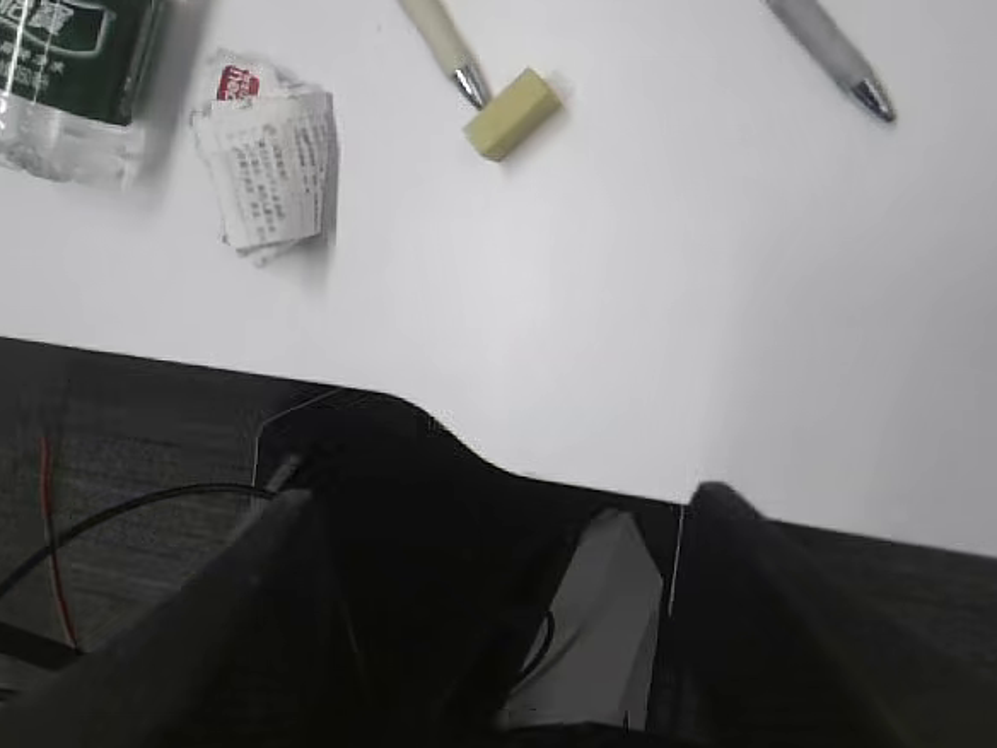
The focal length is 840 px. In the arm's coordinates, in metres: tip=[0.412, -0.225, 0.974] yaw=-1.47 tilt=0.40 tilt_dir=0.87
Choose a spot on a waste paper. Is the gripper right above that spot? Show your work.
Waste paper: at (270, 169)
Spot straight below the gripper: (644, 377)
Gap right in the picture: about -0.129 m
Gap up in the picture: about 0.073 m
Picture right, in the arm's axes = (cos(yaw), sin(yaw)) = (cos(-1.47), sin(-1.47)) = (0.101, -0.995)
Picture up, in the arm's axes = (-sin(yaw), cos(yaw)) = (0.995, 0.101)
Move = gap right * picture right + gap up * picture up = -0.129 * (0.101, -0.995) + 0.073 * (0.995, 0.101) = (0.060, 0.136) m
Target = tip + move = (0.412, -0.225) + (0.060, 0.136) = (0.472, -0.089) m
Distance to move = sqrt(0.060^2 + 0.136^2) = 0.149 m
Lined up (within 0.02 m)? 0.149 >= 0.02, so no
